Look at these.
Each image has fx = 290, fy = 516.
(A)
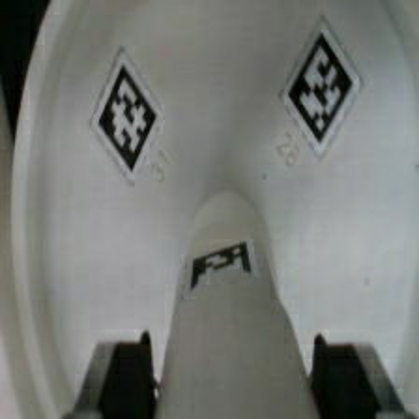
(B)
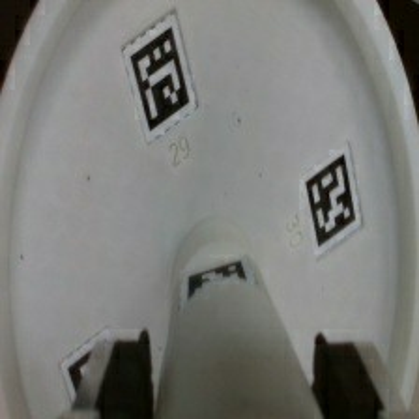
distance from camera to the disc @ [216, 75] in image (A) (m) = 0.14
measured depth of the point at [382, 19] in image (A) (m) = 0.13
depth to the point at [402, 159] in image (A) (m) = 0.14
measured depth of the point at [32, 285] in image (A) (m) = 0.15
